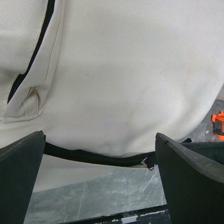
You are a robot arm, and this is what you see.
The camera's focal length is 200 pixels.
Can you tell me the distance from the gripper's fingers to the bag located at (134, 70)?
7.1 centimetres

